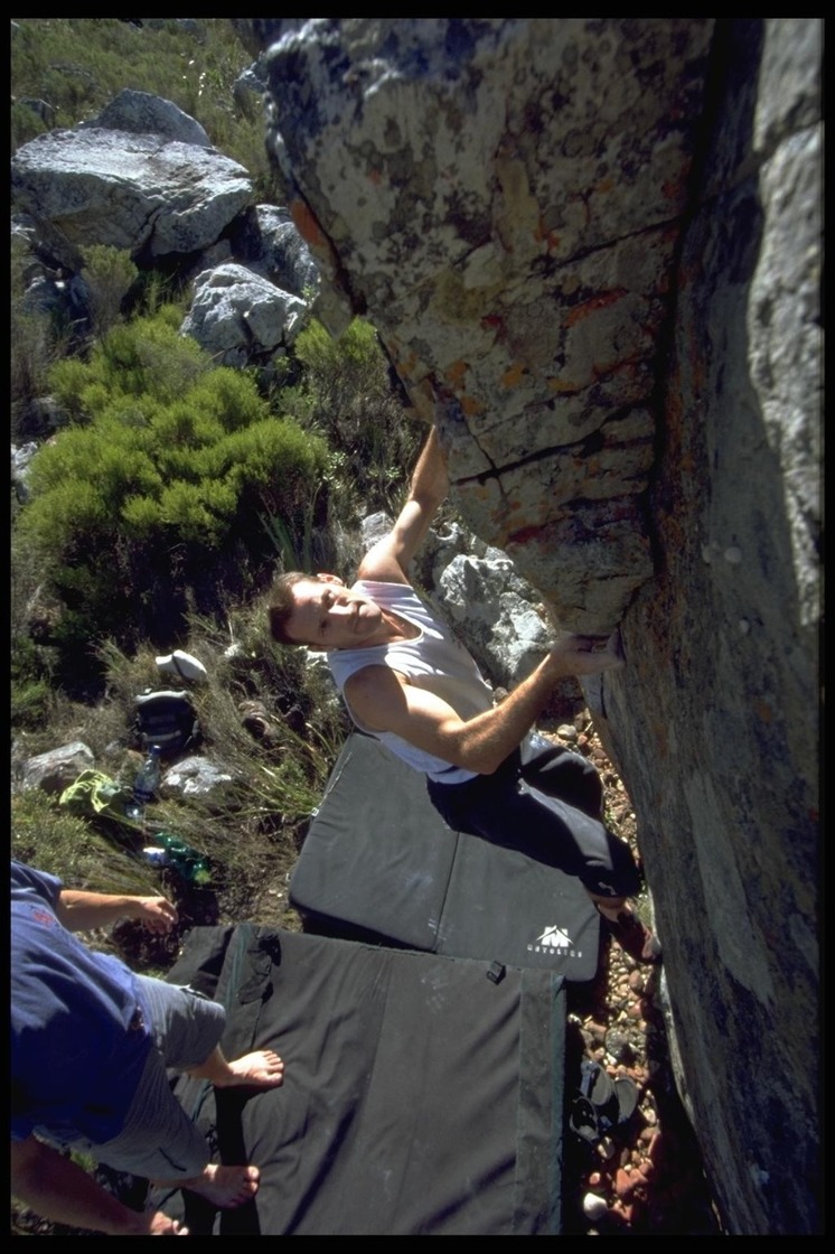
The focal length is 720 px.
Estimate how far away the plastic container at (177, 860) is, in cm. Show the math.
Endpoints: (142, 850), (212, 882)
Physical span ≈ 38.3 cm
Apparent span = √((212 − 142)² + (882 − 850)²) = 77 px
Depth = focal length × physical span / apparent span = 720 × 38.3 / 77 = 358.1 cm
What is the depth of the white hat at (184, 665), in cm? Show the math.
Endpoints: (156, 657), (207, 680)
Physical span ≈ 33.5 cm
Apparent span = √((207 − 156)² + (680 − 657)²) = 56 px
Depth = focal length × physical span / apparent span = 720 × 33.5 / 56 = 430.7 cm
